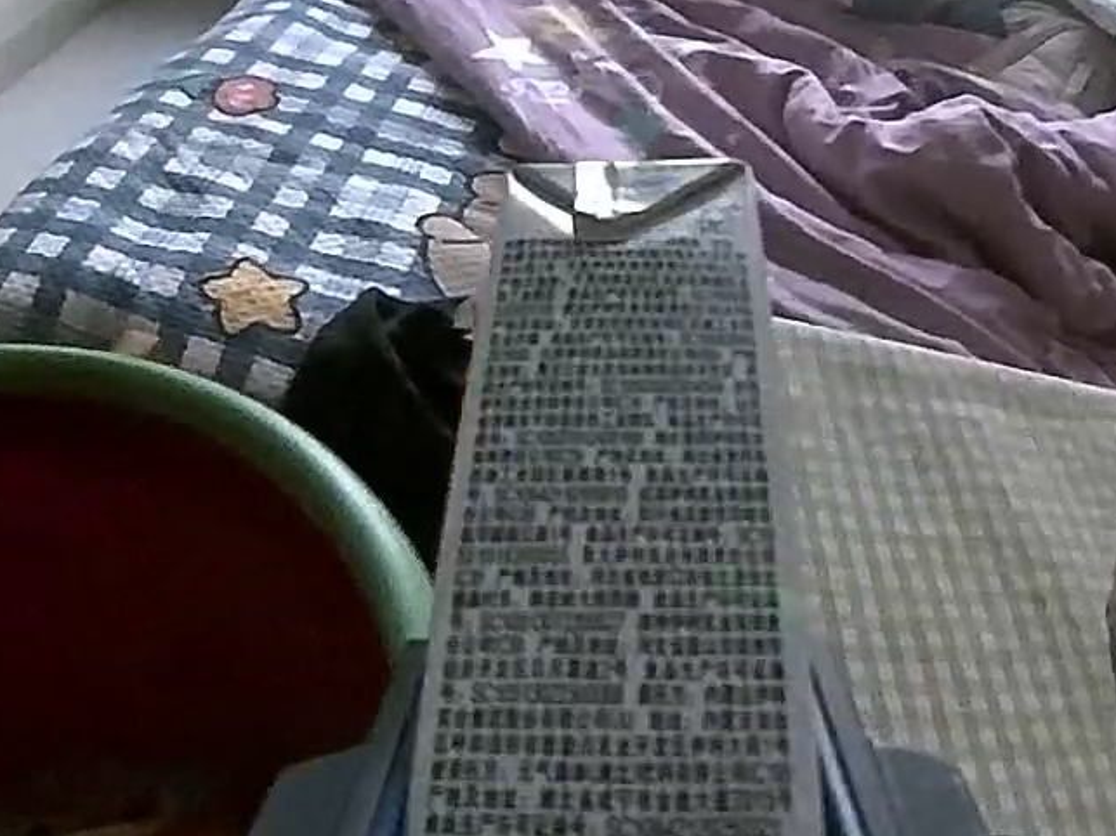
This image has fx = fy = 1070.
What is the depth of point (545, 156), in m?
1.081
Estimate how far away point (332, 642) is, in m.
0.235
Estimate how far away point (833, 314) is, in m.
0.933
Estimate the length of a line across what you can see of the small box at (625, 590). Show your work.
Real span ≈ 3.4 cm
Opposite edges: (436, 590), (792, 590)
Apparent span = 792 − 436 = 356 px
